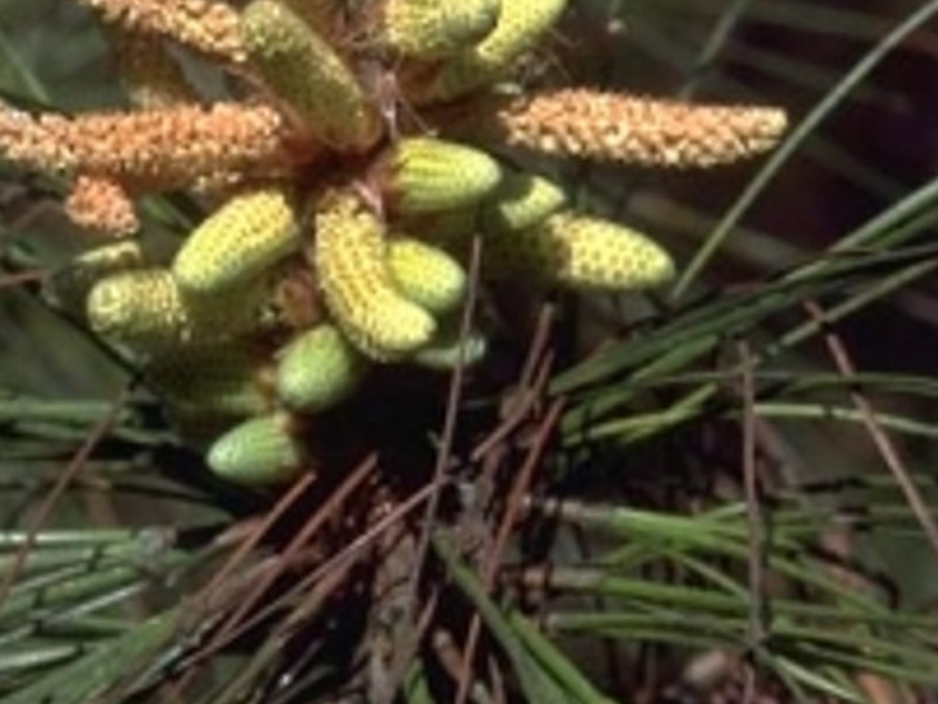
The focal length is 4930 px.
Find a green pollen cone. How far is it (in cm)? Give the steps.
Location: (579, 254)
Opposite edges: (485, 247), (672, 262)
Size in pixels = sqrt((672 - 485)^2 + (262 - 247)^2) = 188 px
Physical size ≈ 2.1 cm
Depth = focal length * physical size / size in pixels = 4930 * 2.1 / 188 = 55.1 cm
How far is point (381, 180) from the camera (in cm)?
55.3
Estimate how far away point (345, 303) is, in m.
0.54
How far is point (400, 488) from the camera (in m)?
0.56
